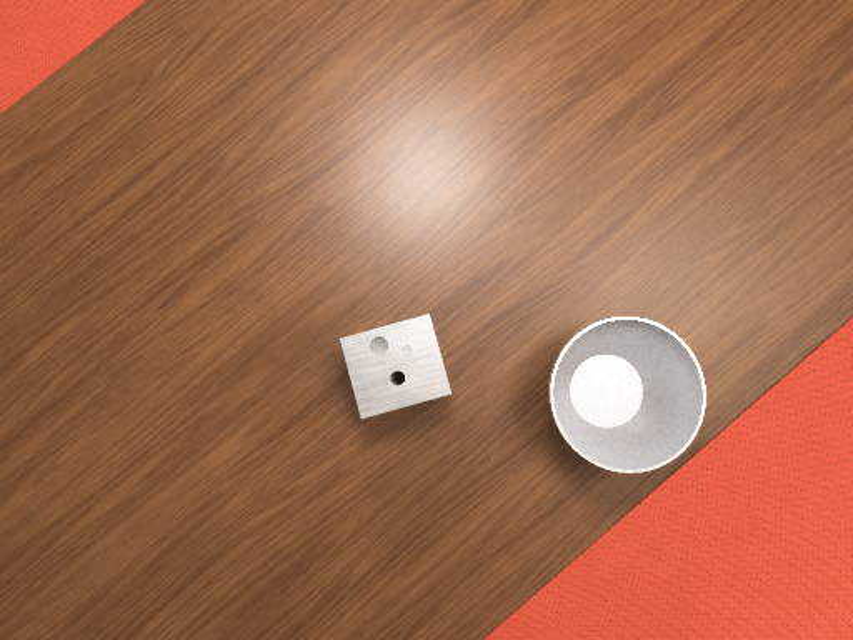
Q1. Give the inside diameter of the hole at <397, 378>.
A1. approx. 1.2 cm

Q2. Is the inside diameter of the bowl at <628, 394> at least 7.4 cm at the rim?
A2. yes

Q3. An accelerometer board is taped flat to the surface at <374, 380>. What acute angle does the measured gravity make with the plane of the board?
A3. approx. 90°

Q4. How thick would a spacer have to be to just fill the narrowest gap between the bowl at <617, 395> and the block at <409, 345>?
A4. approx. 7.4 cm

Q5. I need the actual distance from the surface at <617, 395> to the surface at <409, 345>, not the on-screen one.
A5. approx. 18.3 cm

